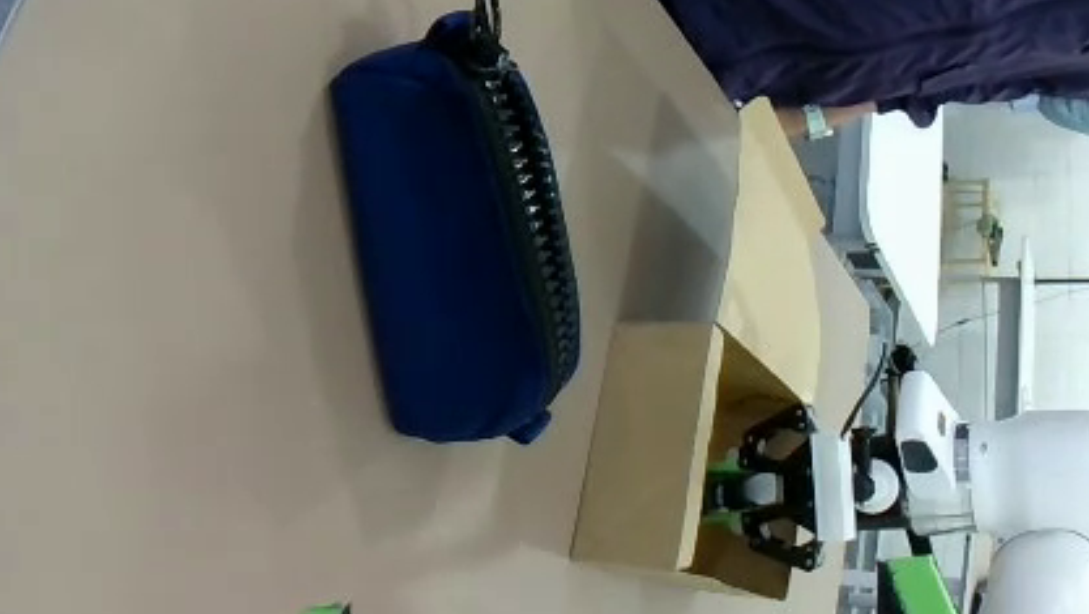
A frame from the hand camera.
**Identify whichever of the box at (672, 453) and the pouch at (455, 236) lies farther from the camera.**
The box

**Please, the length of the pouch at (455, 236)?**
20.5 centimeters

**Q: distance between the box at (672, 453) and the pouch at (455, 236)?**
26.6 centimeters

